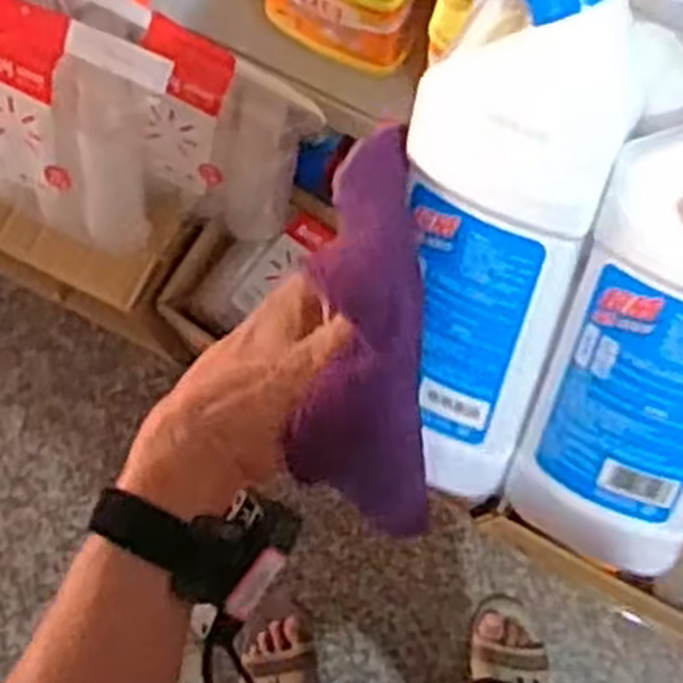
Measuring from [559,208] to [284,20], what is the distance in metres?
0.71

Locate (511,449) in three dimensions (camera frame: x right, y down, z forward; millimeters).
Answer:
(77, 49, 478)

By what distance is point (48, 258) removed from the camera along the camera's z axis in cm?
129.5

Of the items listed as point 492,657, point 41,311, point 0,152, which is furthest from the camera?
point 41,311

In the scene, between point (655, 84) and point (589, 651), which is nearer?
point (655, 84)

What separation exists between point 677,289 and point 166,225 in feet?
3.04

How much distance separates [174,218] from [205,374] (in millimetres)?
819

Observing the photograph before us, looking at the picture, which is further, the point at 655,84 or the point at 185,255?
the point at 185,255

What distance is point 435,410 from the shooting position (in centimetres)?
46.2

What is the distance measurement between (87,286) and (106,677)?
0.90m

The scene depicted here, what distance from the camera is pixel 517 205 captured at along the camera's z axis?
1.314 feet

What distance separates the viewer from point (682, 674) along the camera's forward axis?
4.750 feet

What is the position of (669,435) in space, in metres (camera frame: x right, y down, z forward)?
(0.131, 0.038, 0.420)

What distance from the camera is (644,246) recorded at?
38.6 cm

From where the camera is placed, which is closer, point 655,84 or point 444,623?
point 655,84

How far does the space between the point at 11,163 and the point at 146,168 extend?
0.15m

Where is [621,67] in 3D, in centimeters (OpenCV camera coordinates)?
(10.0, -9.7, 37.3)

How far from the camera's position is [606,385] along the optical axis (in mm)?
422

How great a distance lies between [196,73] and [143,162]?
15.0cm

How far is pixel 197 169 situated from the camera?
1.17 m

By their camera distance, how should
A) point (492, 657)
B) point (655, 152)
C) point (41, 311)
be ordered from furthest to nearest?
1. point (41, 311)
2. point (492, 657)
3. point (655, 152)

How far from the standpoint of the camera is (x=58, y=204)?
122.6 centimetres

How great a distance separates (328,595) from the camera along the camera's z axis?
146.8 cm
